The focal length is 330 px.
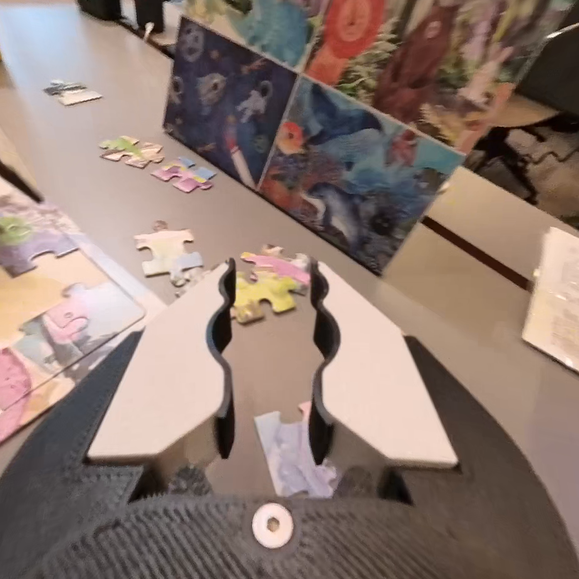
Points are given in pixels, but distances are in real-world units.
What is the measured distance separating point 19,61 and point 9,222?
0.325 meters

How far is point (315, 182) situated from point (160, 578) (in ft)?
0.988

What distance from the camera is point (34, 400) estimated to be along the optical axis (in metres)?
0.180

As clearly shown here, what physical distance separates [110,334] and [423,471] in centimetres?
20.9

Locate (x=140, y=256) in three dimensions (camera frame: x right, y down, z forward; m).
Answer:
(-0.121, -0.026, 0.263)

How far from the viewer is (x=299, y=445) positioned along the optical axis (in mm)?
197

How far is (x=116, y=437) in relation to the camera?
6.4 cm

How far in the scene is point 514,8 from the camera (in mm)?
209

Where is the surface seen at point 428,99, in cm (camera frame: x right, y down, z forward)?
(9.8, -13.5, 24.5)

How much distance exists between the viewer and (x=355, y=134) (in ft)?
0.915

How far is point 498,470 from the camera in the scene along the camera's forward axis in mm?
62

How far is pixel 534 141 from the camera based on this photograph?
260.2 centimetres

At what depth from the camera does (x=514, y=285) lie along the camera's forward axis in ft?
1.105

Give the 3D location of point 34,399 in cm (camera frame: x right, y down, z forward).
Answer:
(-14.4, 6.2, 18.1)

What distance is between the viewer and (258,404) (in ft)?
0.681

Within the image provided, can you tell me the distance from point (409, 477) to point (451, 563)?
0.014 metres

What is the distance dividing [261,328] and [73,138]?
29.6 cm

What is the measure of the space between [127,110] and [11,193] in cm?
19.1
